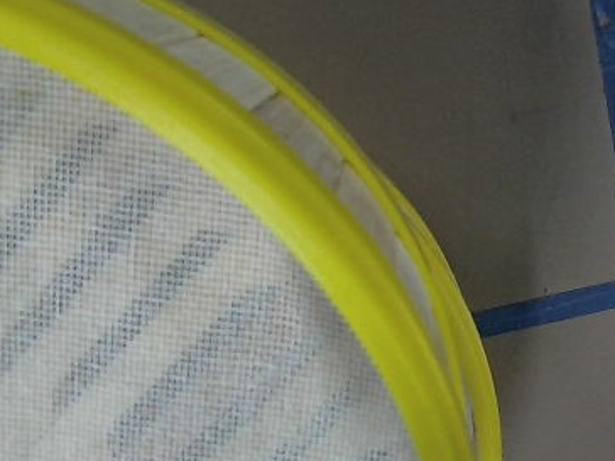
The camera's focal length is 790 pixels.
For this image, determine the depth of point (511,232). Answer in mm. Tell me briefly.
262 millimeters from the camera.
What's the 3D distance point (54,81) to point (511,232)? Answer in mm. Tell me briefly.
Looks like 165 millimeters.
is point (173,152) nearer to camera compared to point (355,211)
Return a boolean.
false
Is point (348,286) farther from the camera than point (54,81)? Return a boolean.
false
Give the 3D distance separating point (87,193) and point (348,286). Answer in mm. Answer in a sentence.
That's roughly 63 millimeters.
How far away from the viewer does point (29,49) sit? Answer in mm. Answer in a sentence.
Its depth is about 113 millimeters.
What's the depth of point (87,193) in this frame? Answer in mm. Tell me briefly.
Estimated at 154 millimeters.
